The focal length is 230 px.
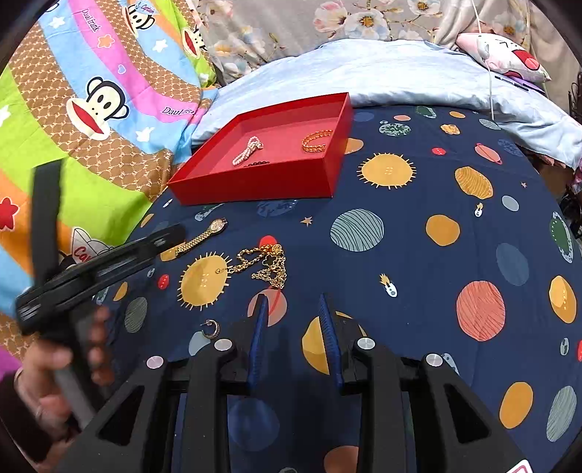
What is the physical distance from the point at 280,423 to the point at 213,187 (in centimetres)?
26.4

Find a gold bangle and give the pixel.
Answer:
[316,141]

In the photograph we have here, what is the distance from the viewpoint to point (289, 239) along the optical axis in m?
0.219

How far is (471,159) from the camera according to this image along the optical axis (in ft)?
0.706

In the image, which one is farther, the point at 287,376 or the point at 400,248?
the point at 400,248

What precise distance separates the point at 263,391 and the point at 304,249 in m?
0.126

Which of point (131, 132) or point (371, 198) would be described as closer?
point (371, 198)

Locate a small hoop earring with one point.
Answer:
(211,328)

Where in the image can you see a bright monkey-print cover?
(89, 108)

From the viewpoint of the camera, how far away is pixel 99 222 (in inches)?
12.06

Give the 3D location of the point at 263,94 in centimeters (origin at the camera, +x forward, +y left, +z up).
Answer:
(53.6, 7.7, 39.0)

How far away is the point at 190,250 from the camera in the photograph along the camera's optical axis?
261mm

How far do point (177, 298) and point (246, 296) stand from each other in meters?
0.087

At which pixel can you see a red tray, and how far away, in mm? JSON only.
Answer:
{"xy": [255, 182], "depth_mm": 248}

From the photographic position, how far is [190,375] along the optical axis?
2.36 inches

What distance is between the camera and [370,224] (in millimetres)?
201

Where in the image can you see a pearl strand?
(247, 149)

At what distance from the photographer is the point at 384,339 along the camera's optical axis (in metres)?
0.134

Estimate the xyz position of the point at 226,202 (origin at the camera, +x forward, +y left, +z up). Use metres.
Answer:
(0.294, 0.086, 0.046)

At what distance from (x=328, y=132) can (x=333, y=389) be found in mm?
338

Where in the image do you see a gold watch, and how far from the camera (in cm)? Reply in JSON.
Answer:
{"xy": [203, 237], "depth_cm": 26.4}

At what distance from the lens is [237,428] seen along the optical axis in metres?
0.118

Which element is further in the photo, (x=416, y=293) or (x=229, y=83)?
(x=229, y=83)
